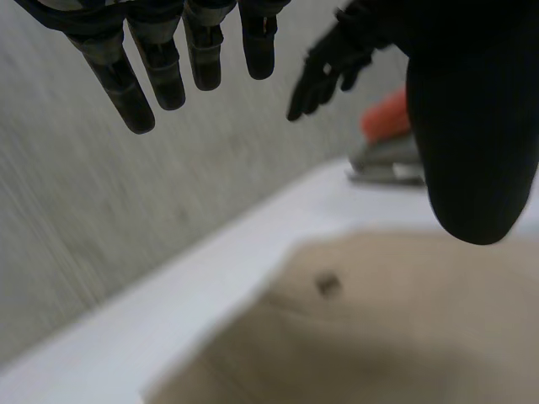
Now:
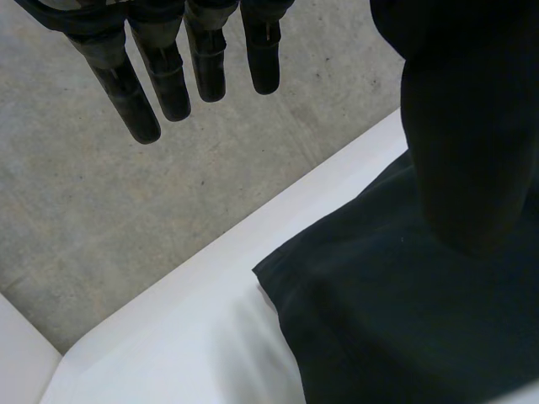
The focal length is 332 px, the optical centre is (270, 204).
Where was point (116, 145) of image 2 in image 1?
out of view
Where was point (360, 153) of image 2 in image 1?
[131, 311]
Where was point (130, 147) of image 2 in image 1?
out of view
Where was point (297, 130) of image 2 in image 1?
[73, 269]
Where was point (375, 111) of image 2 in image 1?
[179, 243]
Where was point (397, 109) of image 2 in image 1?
[205, 241]
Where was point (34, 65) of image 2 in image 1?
out of view
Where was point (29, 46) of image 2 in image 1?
out of view
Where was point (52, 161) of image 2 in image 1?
out of view
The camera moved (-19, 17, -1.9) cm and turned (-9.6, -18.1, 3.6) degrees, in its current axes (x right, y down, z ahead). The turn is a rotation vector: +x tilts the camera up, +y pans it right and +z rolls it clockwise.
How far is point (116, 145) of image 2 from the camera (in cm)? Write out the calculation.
Same point in image 1: out of view, so can't triangulate
Estimated depth ≈ 55.4 cm
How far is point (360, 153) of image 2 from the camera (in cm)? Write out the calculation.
Same point in image 1: (131, 311)
Lens distortion: small
With the camera's turn undone = (131, 311) rotated by (9.6, 18.1, -3.6) degrees = (251, 251)
Disparity in x = 251 − 360 = -109 px
Pixels from centre = 251 − 270 = -19 px
Depth = (focal length × move right − pixels from centre × move ahead) ÷ disparity = (332 × (-19) − (-19) × (-1.9)) ÷ (-109) = (-6308 − 36.1) ÷ (-109) = -6344.1 ÷ (-109) = 58.2 cm
